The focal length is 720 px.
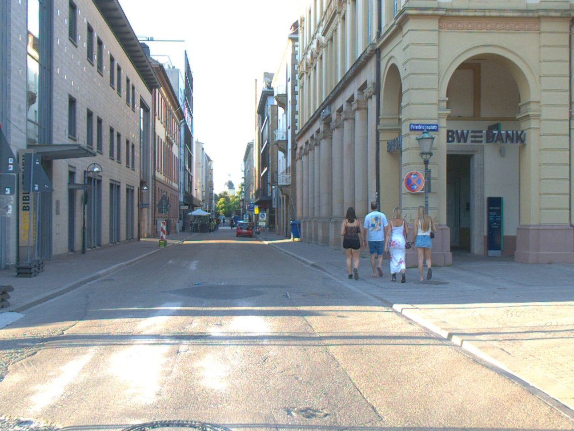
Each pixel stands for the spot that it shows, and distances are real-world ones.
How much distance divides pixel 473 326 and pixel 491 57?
14073 mm

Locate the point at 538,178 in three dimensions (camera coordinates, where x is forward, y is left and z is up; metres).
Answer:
(21.42, -7.37, 1.04)

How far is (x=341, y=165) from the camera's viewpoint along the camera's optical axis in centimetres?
3444

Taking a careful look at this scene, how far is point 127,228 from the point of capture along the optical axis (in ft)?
147

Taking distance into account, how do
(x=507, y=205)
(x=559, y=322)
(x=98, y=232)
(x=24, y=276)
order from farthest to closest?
(x=98, y=232) → (x=507, y=205) → (x=24, y=276) → (x=559, y=322)

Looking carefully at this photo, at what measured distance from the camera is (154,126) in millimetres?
58233

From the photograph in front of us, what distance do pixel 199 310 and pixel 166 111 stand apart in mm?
61939

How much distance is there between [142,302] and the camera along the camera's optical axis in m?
12.6

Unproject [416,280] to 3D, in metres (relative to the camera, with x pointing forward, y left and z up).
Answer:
(17.05, -3.03, -1.45)

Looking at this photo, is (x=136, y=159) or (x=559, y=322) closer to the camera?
(x=559, y=322)

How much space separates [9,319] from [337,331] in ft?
16.8

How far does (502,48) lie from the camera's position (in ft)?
70.0

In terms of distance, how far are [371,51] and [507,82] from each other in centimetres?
484

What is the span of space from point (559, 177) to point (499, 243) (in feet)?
14.4

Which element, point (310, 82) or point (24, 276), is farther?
point (310, 82)

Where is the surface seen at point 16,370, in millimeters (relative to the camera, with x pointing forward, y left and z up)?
(6962, 2662, -1452)

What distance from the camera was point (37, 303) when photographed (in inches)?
523

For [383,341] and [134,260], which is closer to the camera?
[383,341]

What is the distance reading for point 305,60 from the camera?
47250mm

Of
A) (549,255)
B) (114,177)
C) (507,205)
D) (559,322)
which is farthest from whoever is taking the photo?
(114,177)

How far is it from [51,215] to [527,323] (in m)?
19.0

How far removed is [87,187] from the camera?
28795mm

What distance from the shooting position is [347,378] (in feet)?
22.2
